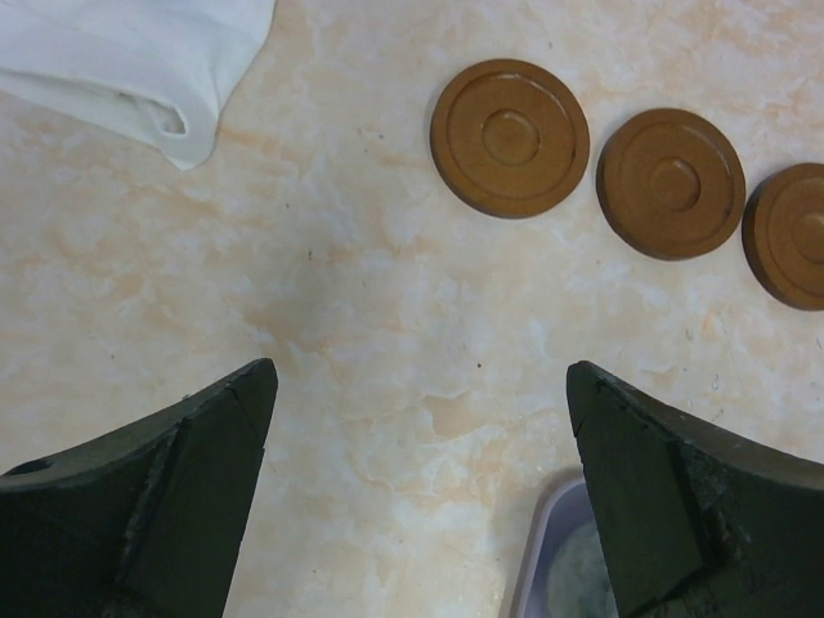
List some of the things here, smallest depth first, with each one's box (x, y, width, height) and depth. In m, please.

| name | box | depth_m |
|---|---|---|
| white cloth | [0, 0, 276, 169] | 0.284 |
| gray plastic container | [510, 475, 84, 143] | 0.311 |
| brown round coaster | [430, 59, 160, 159] | 0.339 |
| brown round coaster | [596, 109, 149, 151] | 0.354 |
| brown round coaster | [743, 164, 81, 146] | 0.359 |

